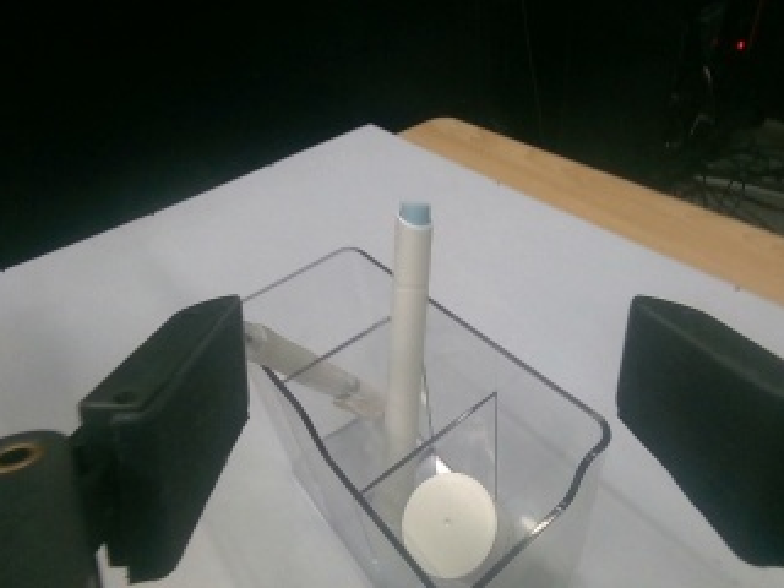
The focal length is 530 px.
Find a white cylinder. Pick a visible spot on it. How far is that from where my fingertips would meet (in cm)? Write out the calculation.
Where the fingertips would meet: pixel (418, 334), depth ≈ 11.2 cm
White cylinder: pixel (449, 520), depth ≈ 14.2 cm
Forward = object depth − fingertip depth = 14.2 − 11.2 = 3.0 cm
Right of the fingertips ≈ 1.1 cm
Down from the fingertips ≈ 5.2 cm
Distance = √(forward² + right² + down²) = √(3.0² + 1.1² + 5.2²) = 6.1 cm
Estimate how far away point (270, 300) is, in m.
0.210
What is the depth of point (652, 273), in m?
0.338
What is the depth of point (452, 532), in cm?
14.0
